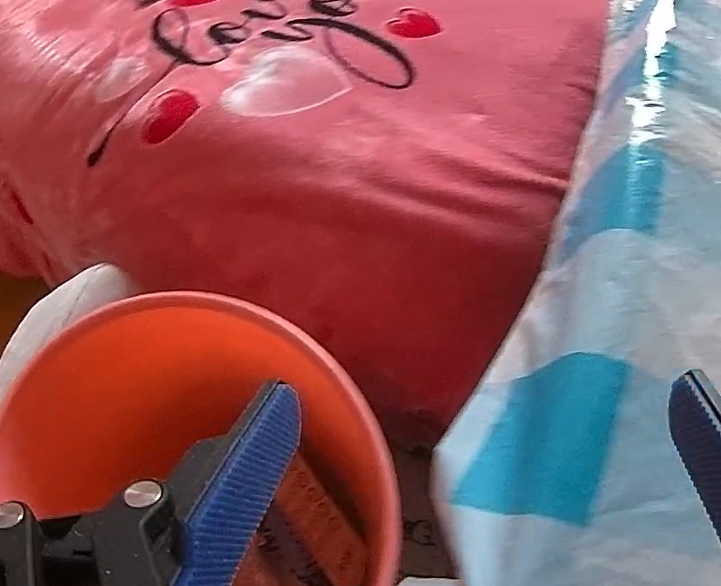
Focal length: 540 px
quick check: the surface at column 475, row 582 or the surface at column 687, row 52 closer to cam?
=> The surface at column 475, row 582 is in front.
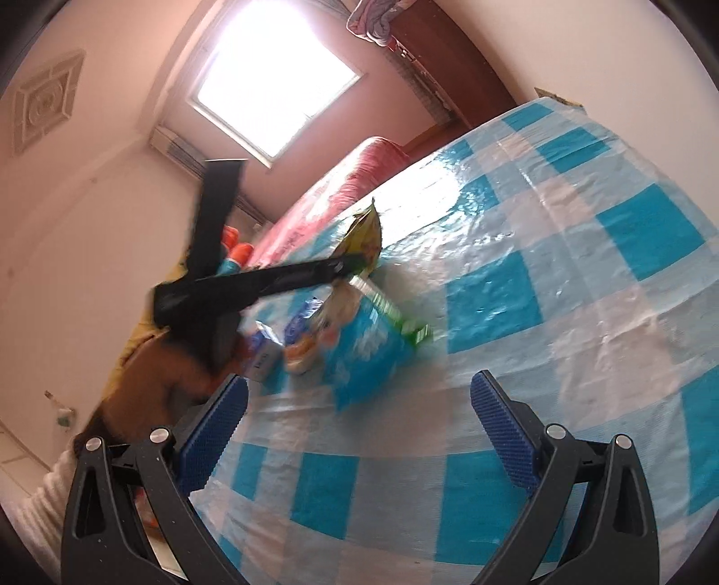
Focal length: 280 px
quick check: the surface at column 253, row 441 or the surface at column 159, row 403 closer to cam?
=> The surface at column 159, row 403 is in front.
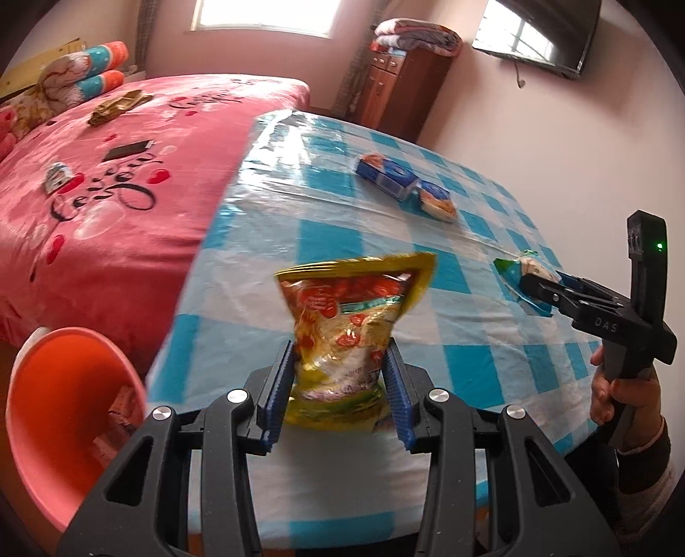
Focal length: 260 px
quick check: the surface at column 382, row 179 or the surface at column 259, row 305 closer to cam?
=> The surface at column 259, row 305 is in front.
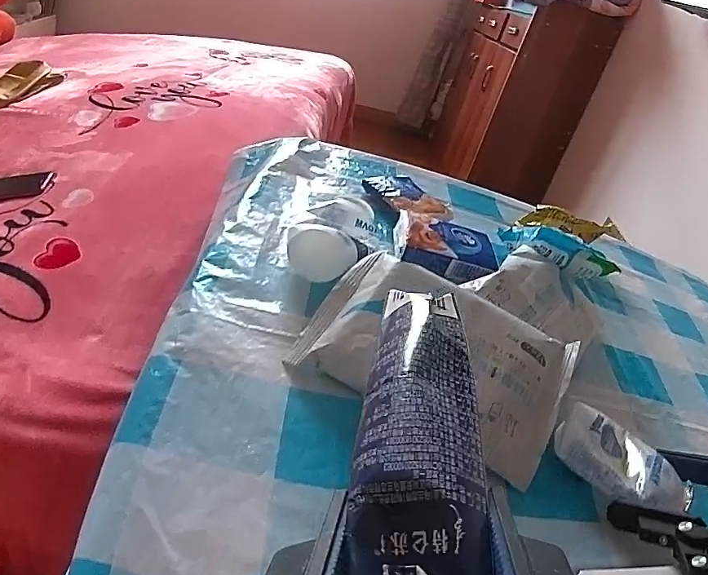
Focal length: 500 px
quick check: the surface at column 501, row 416 or the surface at column 369, row 540 closer to cam?
=> The surface at column 369, row 540 is in front.
